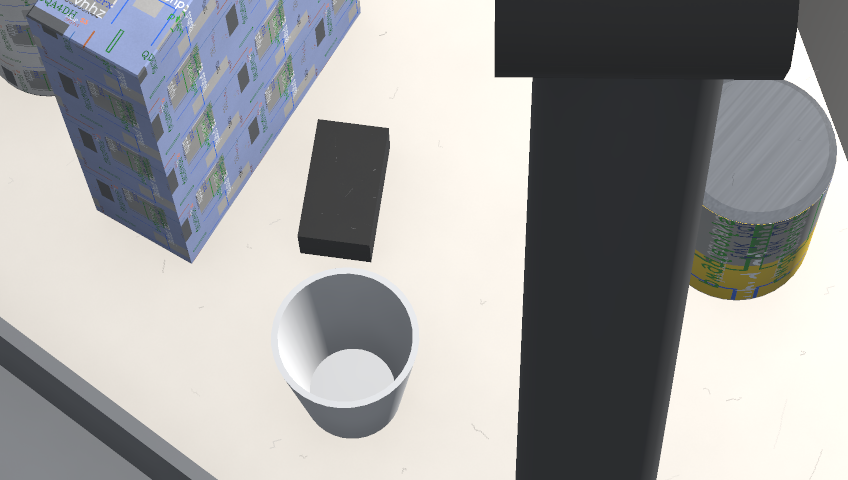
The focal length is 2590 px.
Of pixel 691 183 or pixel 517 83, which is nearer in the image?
pixel 691 183

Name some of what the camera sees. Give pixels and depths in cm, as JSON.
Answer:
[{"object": "block", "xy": [344, 190], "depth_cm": 125.7}]

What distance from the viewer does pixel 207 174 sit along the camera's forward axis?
121.8 centimetres

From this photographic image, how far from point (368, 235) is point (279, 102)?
8.0 centimetres

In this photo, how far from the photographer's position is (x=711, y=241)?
119.2 cm

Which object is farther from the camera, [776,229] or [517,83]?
[517,83]

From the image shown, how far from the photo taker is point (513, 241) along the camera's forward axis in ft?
4.170

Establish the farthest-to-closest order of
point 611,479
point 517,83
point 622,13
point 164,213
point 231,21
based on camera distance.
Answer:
point 517,83 → point 164,213 → point 231,21 → point 611,479 → point 622,13

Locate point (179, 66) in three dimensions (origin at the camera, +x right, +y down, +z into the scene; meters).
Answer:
(-0.104, -0.074, 1.104)

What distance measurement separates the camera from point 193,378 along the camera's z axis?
124.8 centimetres

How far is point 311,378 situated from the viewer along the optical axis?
1.243 metres

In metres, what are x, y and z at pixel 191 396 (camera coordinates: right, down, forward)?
(-0.112, 0.075, 1.245)

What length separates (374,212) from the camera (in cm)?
125.3

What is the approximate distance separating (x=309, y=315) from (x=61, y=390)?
11.9 centimetres

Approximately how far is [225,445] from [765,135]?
0.296m

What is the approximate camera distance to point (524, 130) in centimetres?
129.2

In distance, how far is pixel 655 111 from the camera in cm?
68.4

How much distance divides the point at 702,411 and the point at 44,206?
0.339 metres
